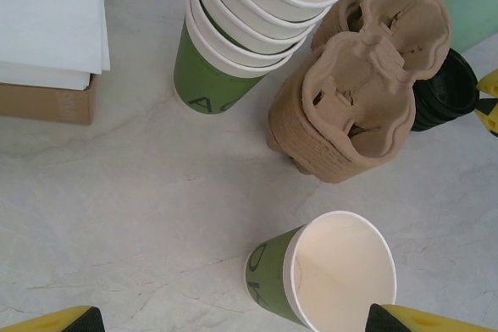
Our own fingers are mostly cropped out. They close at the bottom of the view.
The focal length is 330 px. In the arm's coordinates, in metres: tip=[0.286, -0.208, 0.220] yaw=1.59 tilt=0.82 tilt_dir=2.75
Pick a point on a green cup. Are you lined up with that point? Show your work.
Green cup: at (330, 273)
Going straight down, the gripper lands at: (135, 303)
Offset right in the image ≈ 0.155 m
Offset up in the image ≈ 0.023 m
Image right, in the arm's axes = (cos(yaw), sin(yaw)) = (cos(1.59), sin(1.59)) = (-0.019, 1.000)
Image up, in the arm's axes = (-sin(yaw), cos(yaw)) = (-1.000, -0.019)
Move = offset right * image right + offset up * image up = 0.155 * (-0.019, 1.000) + 0.023 * (-1.000, -0.019) = (-0.026, 0.155) m
Target = tip + move = (0.286, -0.208) + (-0.026, 0.155) = (0.260, -0.053) m
Length of the move = sqrt((-0.026)^2 + 0.155^2) = 0.157 m
Lined up (within 0.02 m)? 0.157 >= 0.02, so no
